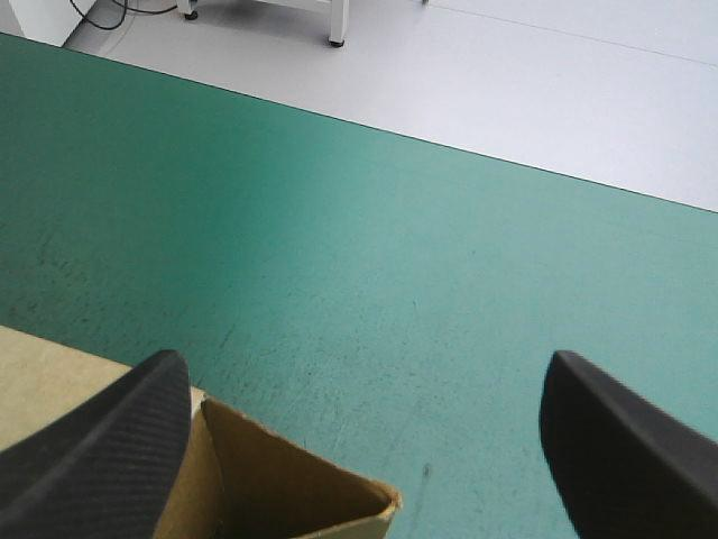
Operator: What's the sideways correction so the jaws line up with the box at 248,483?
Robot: left 6.2 cm
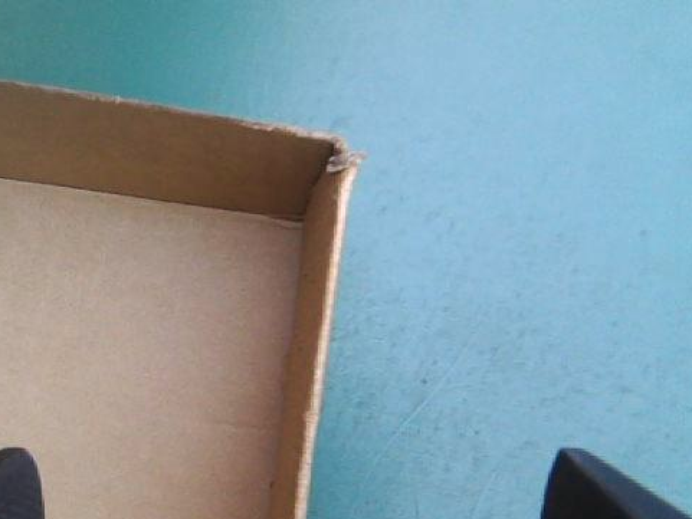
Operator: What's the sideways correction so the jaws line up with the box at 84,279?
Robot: left 8.8 cm
